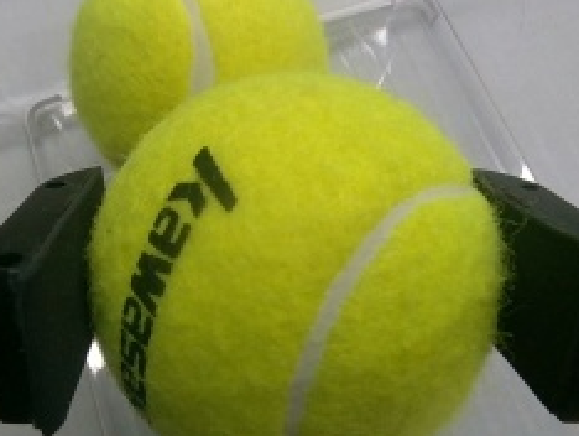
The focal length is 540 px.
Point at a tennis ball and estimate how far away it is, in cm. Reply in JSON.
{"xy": [295, 246], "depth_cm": 7.2}
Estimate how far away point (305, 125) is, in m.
0.08
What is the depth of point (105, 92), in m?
0.12
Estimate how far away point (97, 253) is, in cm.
8.9
